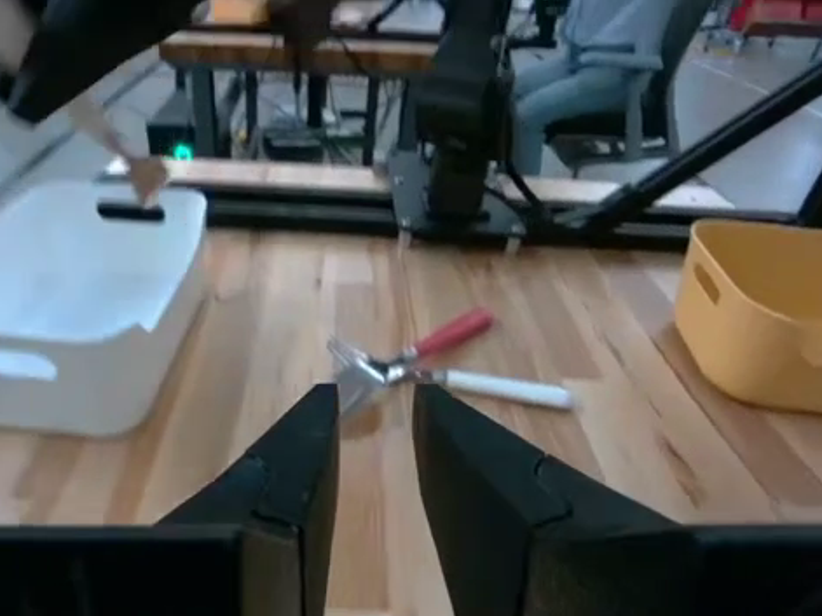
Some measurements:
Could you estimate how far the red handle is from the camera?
44.2 centimetres
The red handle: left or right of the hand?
right
